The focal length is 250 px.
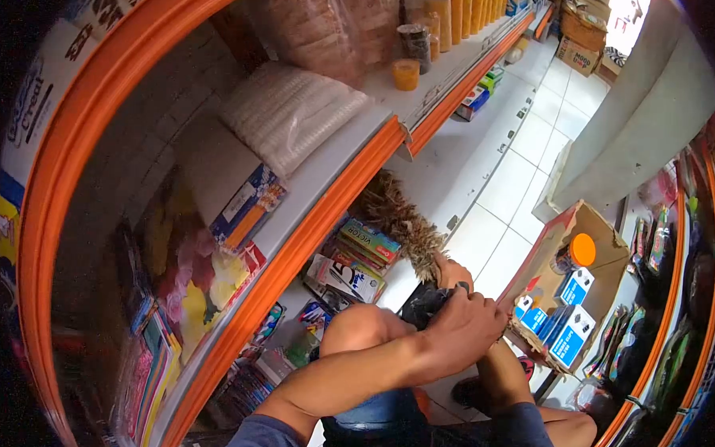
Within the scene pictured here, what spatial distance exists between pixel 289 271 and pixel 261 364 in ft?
1.507

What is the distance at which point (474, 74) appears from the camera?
0.369 meters

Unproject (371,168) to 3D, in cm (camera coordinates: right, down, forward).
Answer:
(1.6, -6.5, 28.2)

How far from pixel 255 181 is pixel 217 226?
64 mm

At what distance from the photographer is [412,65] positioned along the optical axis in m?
0.339

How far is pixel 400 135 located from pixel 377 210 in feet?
1.166

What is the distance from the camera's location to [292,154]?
0.241m

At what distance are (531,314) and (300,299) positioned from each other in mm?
681

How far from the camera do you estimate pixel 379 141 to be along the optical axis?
27.4 centimetres

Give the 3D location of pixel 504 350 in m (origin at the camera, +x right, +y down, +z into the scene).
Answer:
(0.251, 0.220, 0.325)

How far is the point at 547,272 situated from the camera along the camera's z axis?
60.0cm

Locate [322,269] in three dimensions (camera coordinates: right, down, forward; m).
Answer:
(-0.087, 0.113, 0.599)

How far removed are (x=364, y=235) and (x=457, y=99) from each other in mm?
382

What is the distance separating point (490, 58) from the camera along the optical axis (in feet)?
1.246

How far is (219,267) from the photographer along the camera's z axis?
0.251 metres

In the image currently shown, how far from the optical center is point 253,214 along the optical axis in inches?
9.34

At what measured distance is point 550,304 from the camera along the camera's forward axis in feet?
1.943
